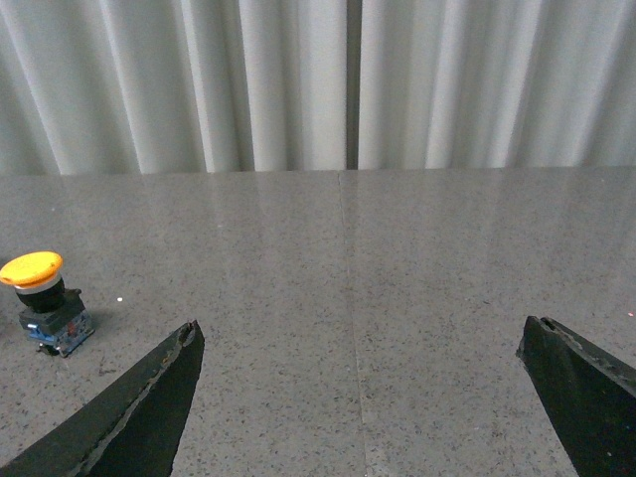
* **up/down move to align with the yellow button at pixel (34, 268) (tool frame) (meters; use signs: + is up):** -0.09
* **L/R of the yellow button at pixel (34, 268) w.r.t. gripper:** left
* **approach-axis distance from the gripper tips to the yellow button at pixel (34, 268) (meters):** 0.16
